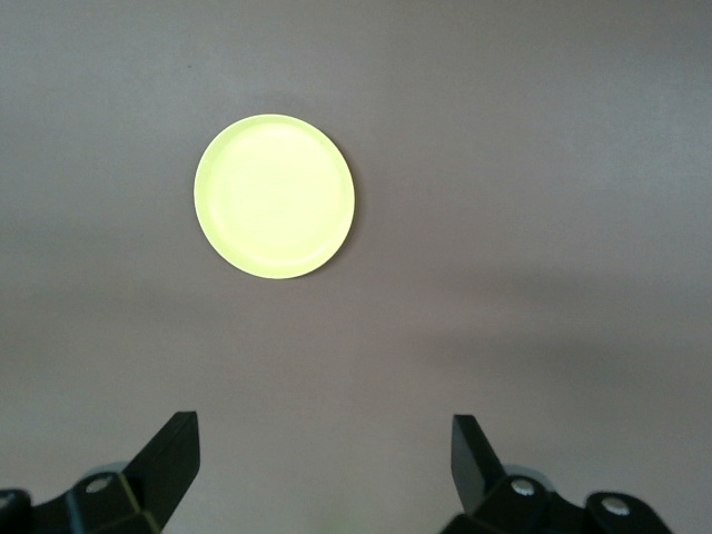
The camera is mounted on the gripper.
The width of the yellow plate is 18.6 centimeters.
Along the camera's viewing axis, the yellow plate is 49.8 centimeters out.
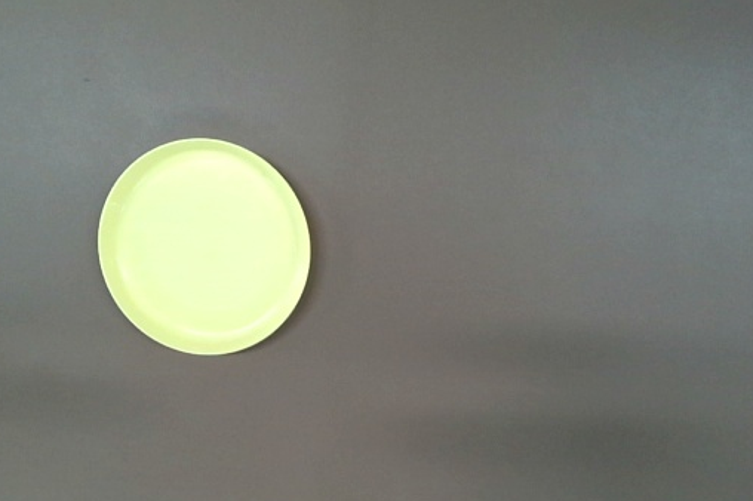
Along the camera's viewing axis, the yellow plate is 50.2 centimeters out.
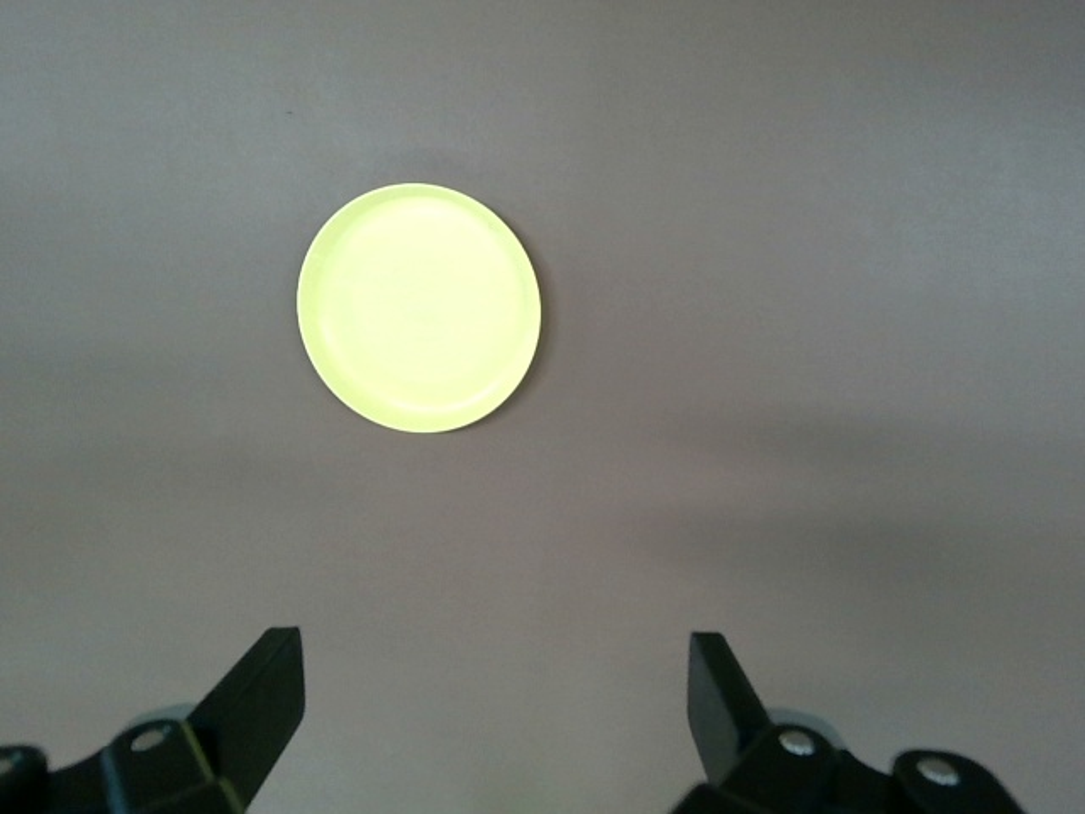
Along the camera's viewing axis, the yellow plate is 50.6 centimeters out.
